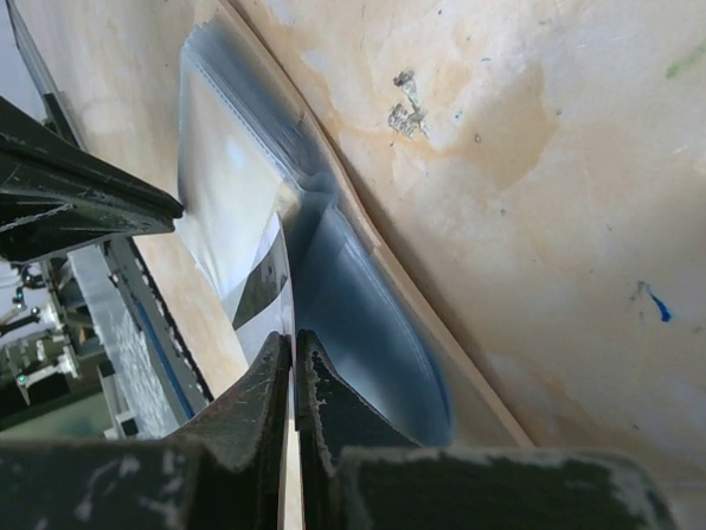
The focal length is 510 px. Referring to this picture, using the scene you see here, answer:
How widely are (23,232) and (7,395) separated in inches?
199.53

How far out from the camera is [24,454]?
3.1 cm

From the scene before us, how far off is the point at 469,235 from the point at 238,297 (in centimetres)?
9.9

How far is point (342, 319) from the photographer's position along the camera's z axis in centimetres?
13.8

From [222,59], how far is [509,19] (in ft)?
0.286

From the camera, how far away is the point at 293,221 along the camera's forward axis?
133 mm

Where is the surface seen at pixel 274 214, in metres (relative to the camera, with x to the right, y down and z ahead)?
(-0.022, -0.014, 0.138)

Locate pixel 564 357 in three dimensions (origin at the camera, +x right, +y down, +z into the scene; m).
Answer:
(0.037, 0.016, 0.093)

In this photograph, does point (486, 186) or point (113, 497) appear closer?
point (113, 497)

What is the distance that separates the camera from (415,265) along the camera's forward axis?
0.120m

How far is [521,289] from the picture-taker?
0.096m

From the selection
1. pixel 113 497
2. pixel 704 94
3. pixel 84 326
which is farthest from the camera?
pixel 84 326

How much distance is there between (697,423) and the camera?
7.8cm

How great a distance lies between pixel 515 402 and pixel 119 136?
0.319 m

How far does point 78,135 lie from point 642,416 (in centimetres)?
52.1

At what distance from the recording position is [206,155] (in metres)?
0.158

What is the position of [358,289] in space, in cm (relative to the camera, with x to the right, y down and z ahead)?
(0.1, 0.6, 13.0)

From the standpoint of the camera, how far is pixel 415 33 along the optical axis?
0.322ft

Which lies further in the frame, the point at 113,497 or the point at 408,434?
the point at 408,434

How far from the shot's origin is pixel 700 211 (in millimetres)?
69

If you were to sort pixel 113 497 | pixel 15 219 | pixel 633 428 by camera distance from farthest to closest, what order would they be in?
pixel 15 219, pixel 633 428, pixel 113 497

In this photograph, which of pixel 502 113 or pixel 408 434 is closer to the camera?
pixel 502 113
